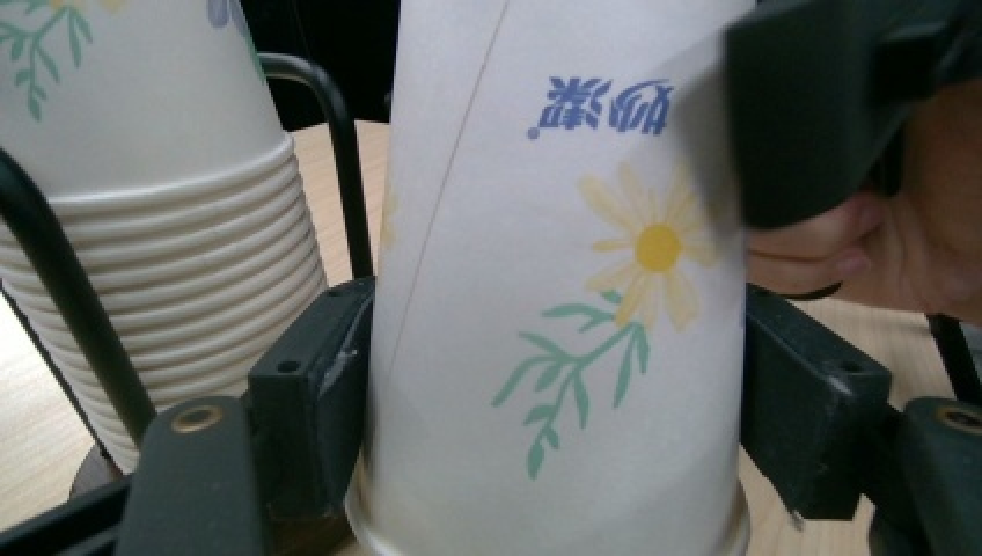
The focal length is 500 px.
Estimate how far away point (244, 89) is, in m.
0.114
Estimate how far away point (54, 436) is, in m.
0.188
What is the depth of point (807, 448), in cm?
6.2
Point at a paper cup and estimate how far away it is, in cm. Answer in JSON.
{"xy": [557, 327], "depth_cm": 5.7}
